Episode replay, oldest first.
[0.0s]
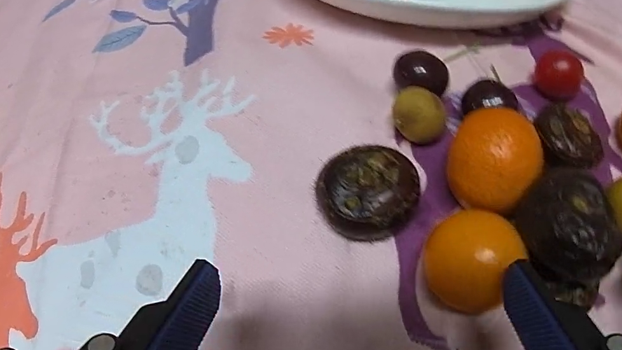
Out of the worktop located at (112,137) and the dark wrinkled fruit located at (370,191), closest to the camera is the dark wrinkled fruit.
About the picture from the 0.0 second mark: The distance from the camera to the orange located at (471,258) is 12.3cm.
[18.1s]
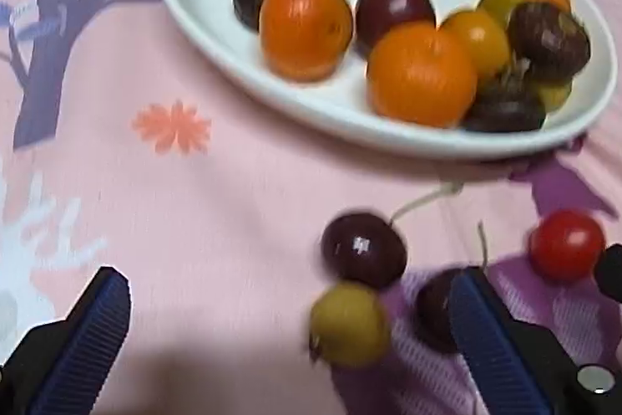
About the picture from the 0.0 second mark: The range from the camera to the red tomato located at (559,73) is 20.1cm.
